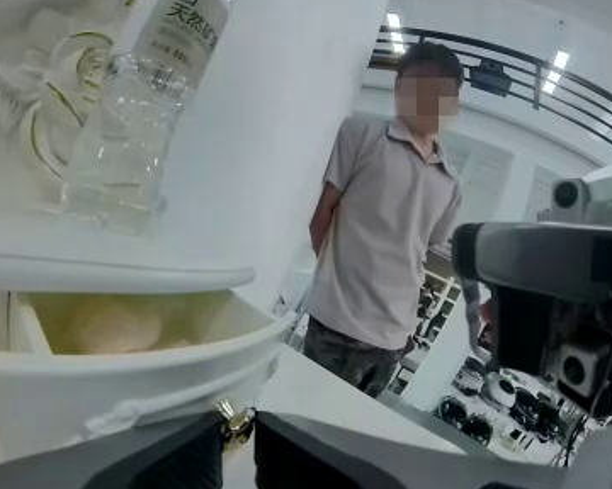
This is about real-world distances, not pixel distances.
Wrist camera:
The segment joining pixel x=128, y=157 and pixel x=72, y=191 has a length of 4 centimetres.
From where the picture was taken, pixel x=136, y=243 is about 13 centimetres away.
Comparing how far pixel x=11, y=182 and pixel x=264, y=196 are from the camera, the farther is pixel x=264, y=196.
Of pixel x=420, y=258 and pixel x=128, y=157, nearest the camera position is pixel x=128, y=157.
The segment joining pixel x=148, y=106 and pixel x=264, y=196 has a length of 36 centimetres.
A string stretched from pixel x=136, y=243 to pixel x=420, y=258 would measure 69 centimetres.
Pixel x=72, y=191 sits 11 centimetres from the camera.
